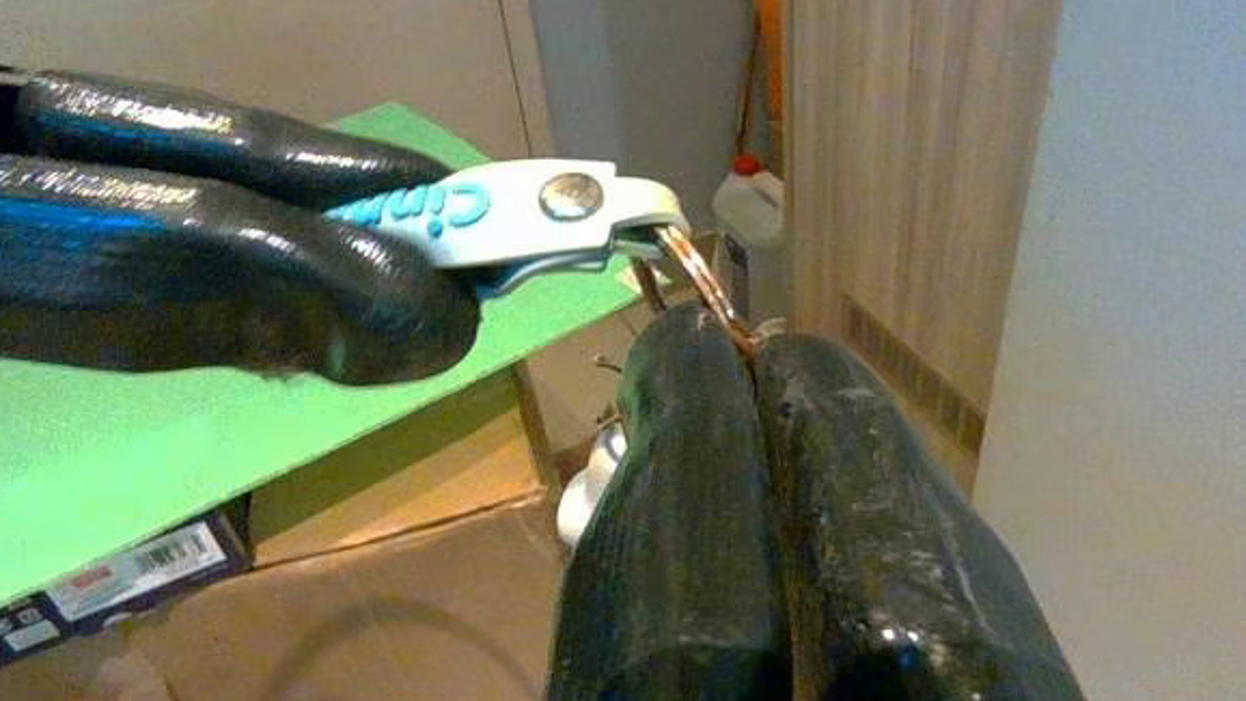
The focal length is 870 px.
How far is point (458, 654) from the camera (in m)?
0.550
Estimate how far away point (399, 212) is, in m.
0.101
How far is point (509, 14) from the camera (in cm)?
109.8
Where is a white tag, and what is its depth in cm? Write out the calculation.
Position in the image: (188, 548)
Edges: (53, 604), (214, 540)
Apparent size = sqrt((214 - 53)^2 + (604 - 540)^2) = 173 px
Physical size ≈ 8.8 cm
Depth = focal length * physical size / apparent size = 870 * 8.8 / 173 = 44.3 cm
